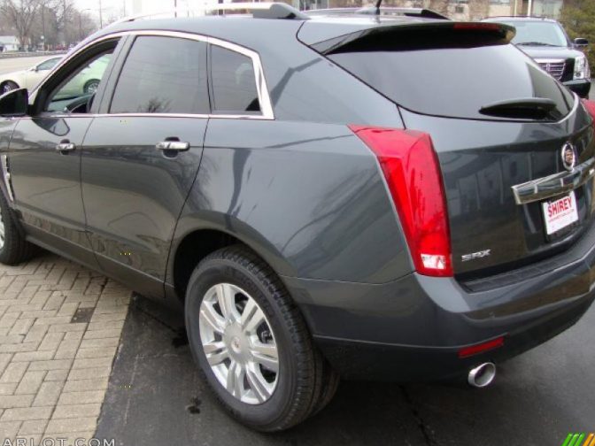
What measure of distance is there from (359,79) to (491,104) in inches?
20.6

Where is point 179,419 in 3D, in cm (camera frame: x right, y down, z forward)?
(-54, 90, 280)

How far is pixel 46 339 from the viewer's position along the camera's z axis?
3.52 meters

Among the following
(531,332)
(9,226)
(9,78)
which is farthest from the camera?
(9,78)

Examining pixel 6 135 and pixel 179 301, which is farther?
pixel 6 135

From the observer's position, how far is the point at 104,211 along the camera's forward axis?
3296mm

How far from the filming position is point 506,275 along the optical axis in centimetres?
229

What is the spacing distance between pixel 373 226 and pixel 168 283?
1.31 meters

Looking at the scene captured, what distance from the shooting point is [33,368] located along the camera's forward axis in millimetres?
3206

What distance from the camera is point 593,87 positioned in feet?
88.8

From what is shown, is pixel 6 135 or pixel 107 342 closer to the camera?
pixel 107 342

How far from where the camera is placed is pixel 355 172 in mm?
2125

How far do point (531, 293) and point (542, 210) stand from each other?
1.13ft

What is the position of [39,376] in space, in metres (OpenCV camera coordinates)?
(-1.33, 0.79, 3.13)

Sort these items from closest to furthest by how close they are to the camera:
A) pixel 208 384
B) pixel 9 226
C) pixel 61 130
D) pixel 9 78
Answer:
1. pixel 208 384
2. pixel 61 130
3. pixel 9 226
4. pixel 9 78

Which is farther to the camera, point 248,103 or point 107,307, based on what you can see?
point 107,307

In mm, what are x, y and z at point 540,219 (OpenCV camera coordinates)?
(958, -16, 2385)

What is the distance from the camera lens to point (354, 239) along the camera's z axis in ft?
7.01

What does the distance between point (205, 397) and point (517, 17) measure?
36.5ft

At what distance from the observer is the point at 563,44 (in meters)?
10.5

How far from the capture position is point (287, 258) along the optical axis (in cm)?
227

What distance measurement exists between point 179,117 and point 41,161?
1417 mm

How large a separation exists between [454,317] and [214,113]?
1372 millimetres
